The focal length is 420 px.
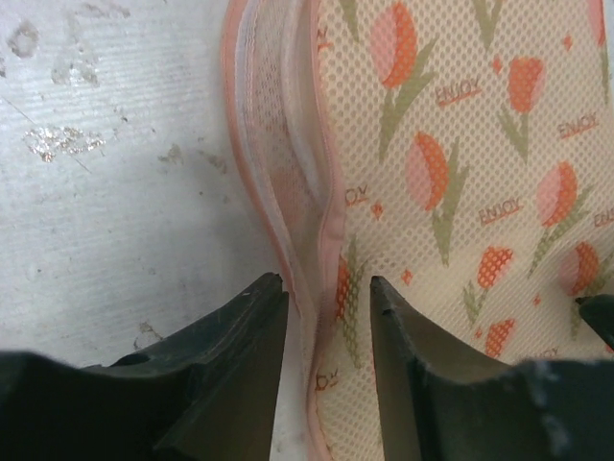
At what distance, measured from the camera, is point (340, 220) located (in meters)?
0.151

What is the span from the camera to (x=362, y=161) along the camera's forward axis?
148 millimetres

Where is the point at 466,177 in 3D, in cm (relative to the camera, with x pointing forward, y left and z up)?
(16.4, -6.5, 2.2)

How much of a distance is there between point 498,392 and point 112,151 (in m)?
0.153

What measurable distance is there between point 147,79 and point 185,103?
0.015 meters

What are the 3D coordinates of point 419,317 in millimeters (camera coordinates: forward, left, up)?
(98, -27, -21)

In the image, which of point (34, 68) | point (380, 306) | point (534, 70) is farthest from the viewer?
point (534, 70)

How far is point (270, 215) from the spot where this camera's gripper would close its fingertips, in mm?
40

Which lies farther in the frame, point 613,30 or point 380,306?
point 613,30

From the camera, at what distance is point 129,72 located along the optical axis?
0.151 metres

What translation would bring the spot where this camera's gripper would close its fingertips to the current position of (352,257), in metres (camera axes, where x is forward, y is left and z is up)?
(0.005, -0.011, 0.009)

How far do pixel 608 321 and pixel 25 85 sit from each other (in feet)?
0.774

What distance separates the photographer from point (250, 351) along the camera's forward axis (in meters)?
0.095

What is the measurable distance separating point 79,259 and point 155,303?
32 mm

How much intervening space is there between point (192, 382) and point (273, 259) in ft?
0.392

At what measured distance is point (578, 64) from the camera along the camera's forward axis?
0.560ft

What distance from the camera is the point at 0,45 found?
13.9 centimetres

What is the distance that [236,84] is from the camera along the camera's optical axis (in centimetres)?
15.8

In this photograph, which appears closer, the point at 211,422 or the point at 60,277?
the point at 211,422

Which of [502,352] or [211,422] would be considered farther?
[502,352]

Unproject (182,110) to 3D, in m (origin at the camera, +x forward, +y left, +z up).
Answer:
(0.159, 0.046, 0.044)

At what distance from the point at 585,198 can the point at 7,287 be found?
0.780ft

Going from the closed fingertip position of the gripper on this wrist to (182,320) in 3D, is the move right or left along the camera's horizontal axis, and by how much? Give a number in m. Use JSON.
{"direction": "left", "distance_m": 0.057}

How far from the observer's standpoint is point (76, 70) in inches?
5.75

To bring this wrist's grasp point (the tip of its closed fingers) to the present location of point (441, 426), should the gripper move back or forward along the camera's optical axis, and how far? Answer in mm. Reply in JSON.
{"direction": "back", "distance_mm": 99}

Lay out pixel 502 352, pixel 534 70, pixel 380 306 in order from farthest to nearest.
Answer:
pixel 502 352
pixel 534 70
pixel 380 306

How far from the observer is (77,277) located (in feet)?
0.518
